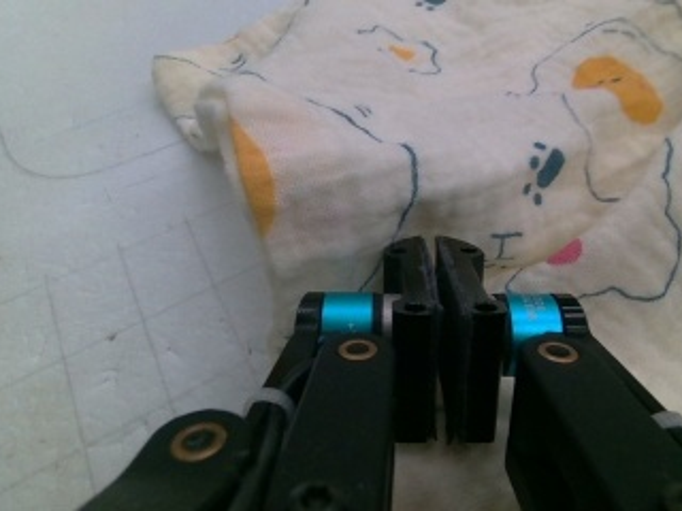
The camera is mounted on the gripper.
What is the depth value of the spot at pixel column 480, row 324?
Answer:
Maybe 74 millimeters.
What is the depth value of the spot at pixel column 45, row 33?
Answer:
Maybe 193 millimeters.
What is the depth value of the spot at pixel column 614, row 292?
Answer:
Maybe 96 millimeters.
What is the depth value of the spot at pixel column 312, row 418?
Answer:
Maybe 57 millimeters.
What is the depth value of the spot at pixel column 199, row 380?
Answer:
Maybe 115 millimeters.
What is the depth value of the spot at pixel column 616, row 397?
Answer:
Maybe 57 millimeters.
